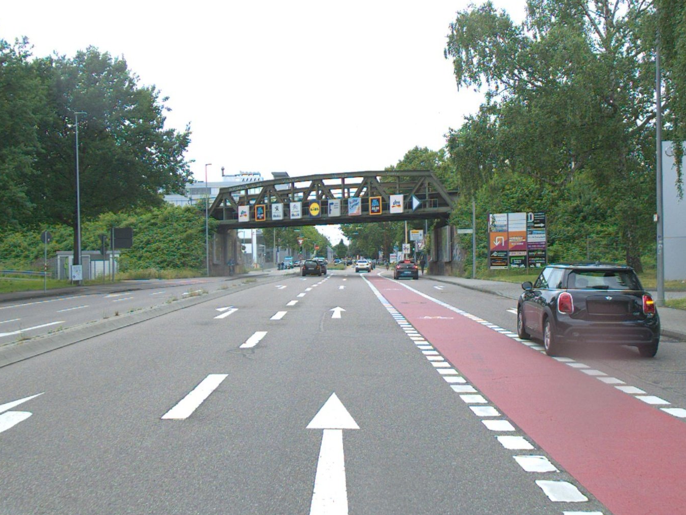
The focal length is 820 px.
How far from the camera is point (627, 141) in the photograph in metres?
41.5

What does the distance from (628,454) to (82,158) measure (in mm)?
51250

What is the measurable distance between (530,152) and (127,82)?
2985 cm

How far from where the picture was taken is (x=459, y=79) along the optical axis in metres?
39.6

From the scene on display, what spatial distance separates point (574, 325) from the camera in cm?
1198

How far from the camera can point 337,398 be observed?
29.2ft

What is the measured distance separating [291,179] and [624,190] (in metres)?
43.8

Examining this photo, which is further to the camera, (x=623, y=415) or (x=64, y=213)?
(x=64, y=213)

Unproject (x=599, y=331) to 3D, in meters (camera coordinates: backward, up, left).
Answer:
(-11.80, -1.03, -3.71)

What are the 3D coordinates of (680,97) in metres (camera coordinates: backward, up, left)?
(-18.47, 3.45, -7.65)

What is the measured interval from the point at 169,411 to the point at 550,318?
633 centimetres

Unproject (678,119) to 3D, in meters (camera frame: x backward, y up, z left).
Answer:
(-18.83, 3.04, -7.76)

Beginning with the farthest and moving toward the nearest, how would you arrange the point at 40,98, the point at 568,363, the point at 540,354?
the point at 40,98 > the point at 540,354 > the point at 568,363

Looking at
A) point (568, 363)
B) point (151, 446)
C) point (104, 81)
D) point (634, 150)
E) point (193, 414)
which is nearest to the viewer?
point (151, 446)

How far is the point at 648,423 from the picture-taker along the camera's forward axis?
25.4 ft

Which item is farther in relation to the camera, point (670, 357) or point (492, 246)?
point (492, 246)

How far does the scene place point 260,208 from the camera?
260ft

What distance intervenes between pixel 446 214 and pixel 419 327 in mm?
54387

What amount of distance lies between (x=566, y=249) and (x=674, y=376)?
45.3m

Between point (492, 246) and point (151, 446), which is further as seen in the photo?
point (492, 246)

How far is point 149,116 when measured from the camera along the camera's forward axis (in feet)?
174

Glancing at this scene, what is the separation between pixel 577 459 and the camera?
6241mm

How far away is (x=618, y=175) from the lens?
38541 mm
